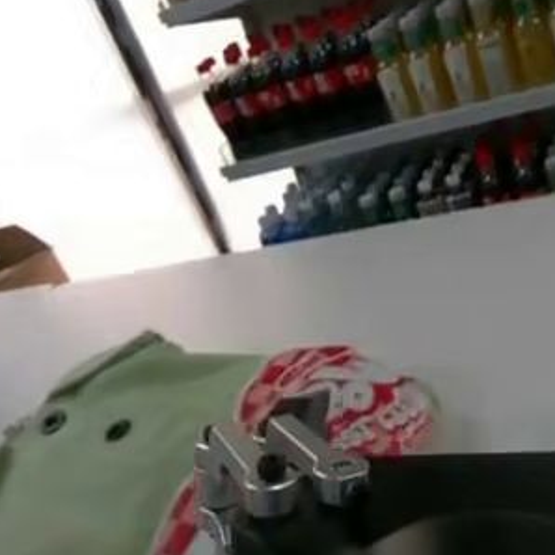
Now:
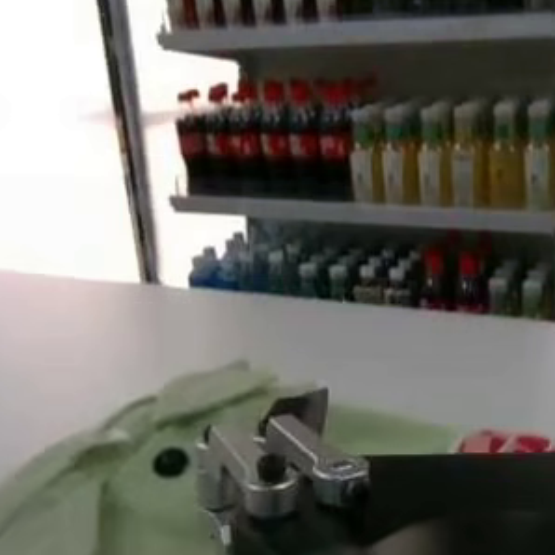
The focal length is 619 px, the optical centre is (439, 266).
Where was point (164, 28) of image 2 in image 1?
[162, 5]
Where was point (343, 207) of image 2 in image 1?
[384, 130]
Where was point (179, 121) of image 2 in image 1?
[206, 93]
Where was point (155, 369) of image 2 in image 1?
[287, 317]
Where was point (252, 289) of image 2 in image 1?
[316, 234]
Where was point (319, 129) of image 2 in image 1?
[339, 60]
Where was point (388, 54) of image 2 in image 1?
out of view
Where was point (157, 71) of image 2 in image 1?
[169, 50]
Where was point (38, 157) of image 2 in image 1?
[85, 168]
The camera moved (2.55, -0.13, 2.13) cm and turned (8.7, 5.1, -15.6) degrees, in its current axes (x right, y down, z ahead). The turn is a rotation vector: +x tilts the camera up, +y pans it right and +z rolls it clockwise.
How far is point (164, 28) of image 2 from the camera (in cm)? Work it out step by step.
Match in image 1: (162, 5)
Lens distortion: small
Without the rotation = (162, 5) rotated by (-8.7, -5.1, 15.6) degrees = (180, 32)
Shift in x = 180 - 164 = 16 px
Pixels from centre = 180 - 439 = -259 px
Depth = (focal length · move right - pixels from centre · move ahead) / shift = (619 · 2.55 - (-259) · 2.13) / 16 = (1578.45 - (-551.67)) / 16 = 2130.12 / 16 = 133.1 cm
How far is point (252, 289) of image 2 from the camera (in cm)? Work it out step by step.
Match in image 1: (316, 234)
Lens distortion: small
Without the rotation = (316, 234) rotated by (-8.7, -5.1, 15.6) degrees = (259, 287)
Shift in x = 259 - 252 = 7 px, too small to triangulate
Depth ≈ 142.3 cm
